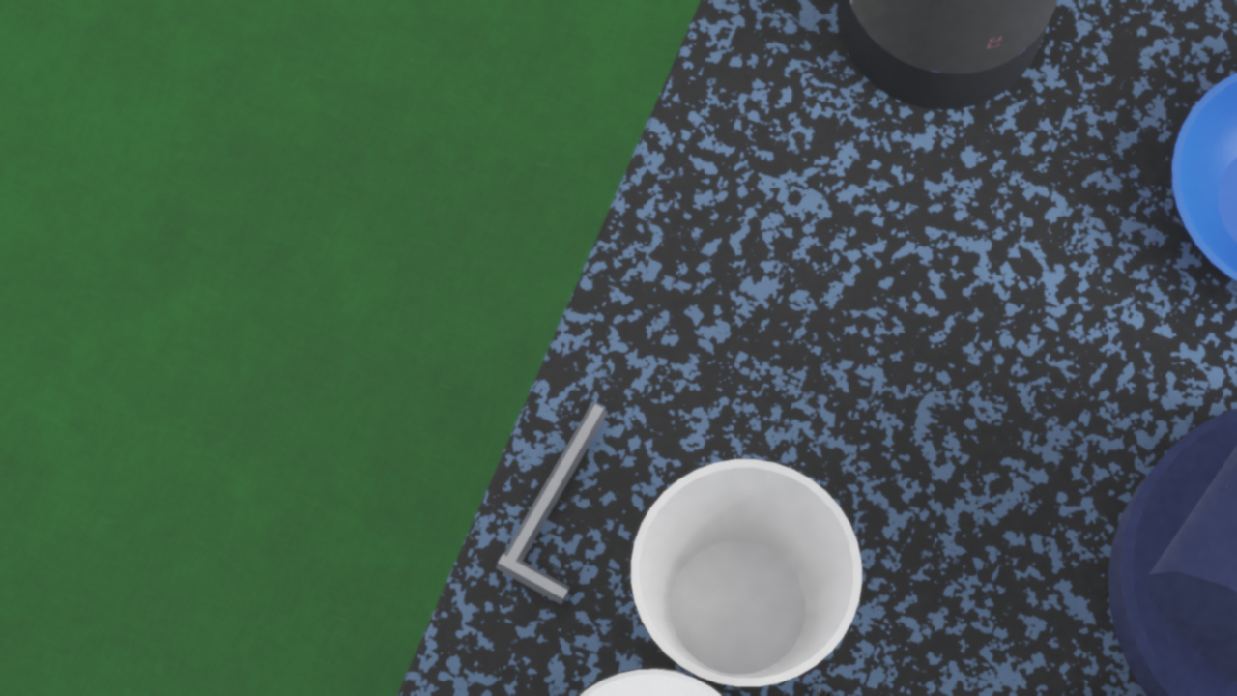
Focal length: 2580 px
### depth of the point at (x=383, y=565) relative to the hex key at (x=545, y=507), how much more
649 mm.

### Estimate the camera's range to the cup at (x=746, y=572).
1025 mm.

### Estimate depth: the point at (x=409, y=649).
1664 mm.

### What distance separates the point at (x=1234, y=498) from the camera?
888 mm.

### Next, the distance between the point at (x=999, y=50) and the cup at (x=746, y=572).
231 mm.

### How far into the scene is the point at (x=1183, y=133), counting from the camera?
1047 mm.

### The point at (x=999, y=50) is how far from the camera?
1029 mm.

